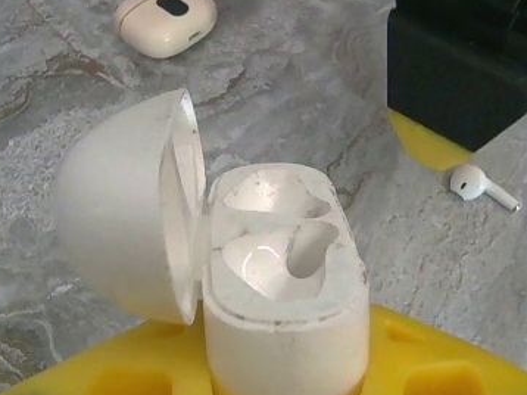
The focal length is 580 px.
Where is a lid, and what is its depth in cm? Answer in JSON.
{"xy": [130, 184], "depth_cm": 6.2}
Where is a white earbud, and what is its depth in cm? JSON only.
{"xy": [470, 183], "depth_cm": 27.1}
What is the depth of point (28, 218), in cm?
25.0
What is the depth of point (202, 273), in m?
0.07
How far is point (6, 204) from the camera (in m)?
0.25
